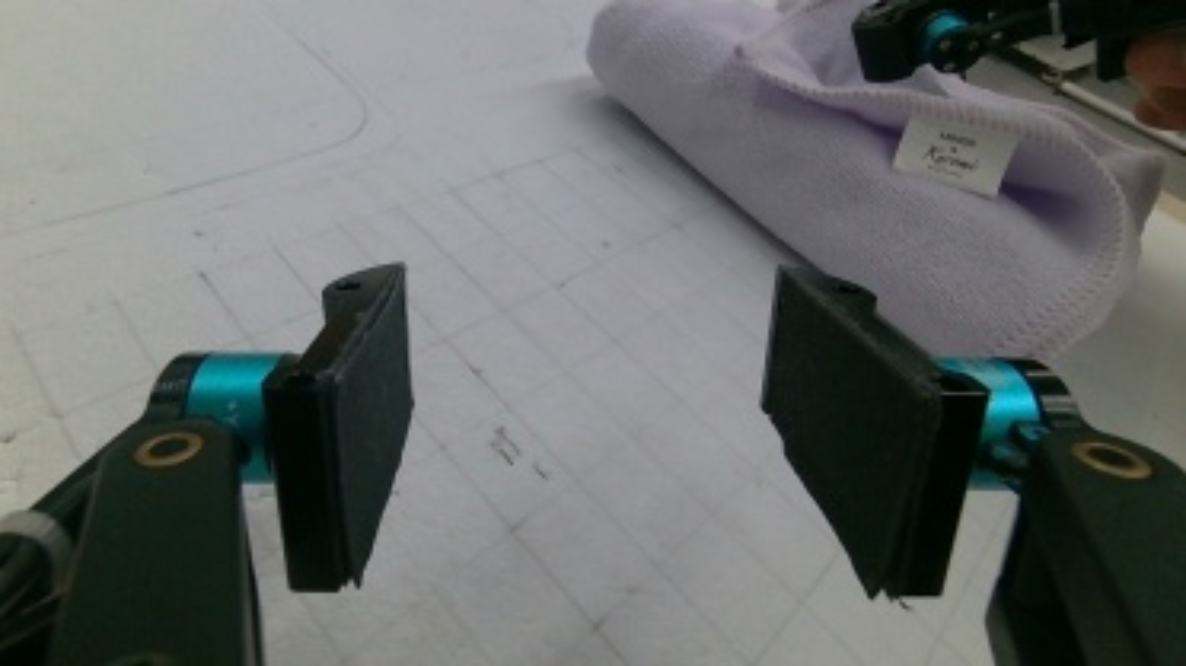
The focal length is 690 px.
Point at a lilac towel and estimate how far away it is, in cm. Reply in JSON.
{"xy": [999, 275], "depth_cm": 19.2}
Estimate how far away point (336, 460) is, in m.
0.073
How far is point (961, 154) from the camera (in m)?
0.204
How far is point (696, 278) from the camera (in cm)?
21.4
